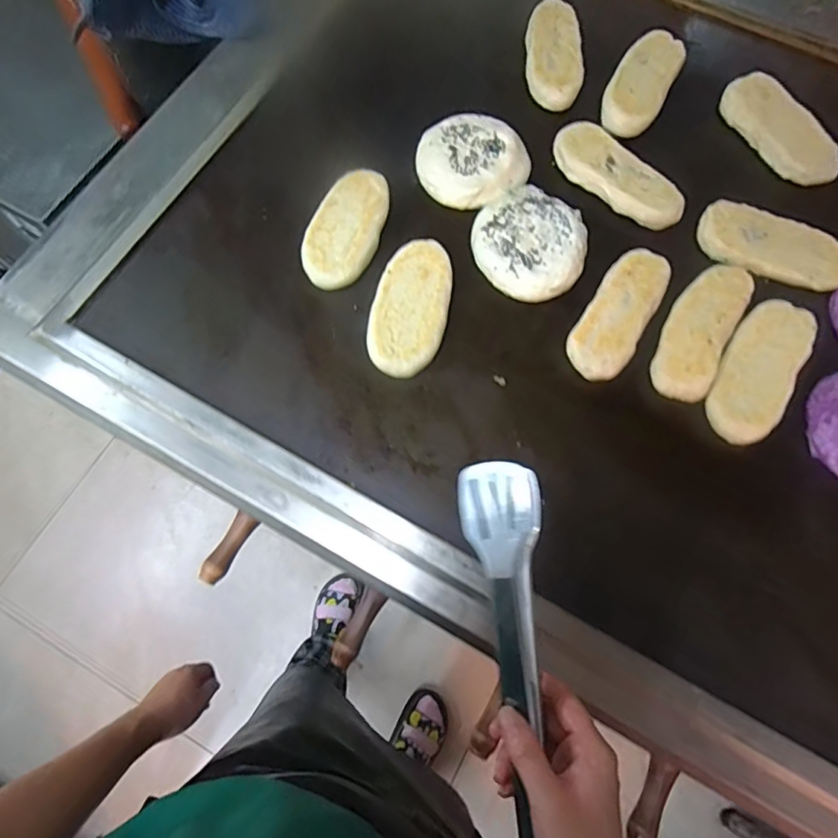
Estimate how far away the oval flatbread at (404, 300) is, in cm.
53.0
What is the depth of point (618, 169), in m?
0.57
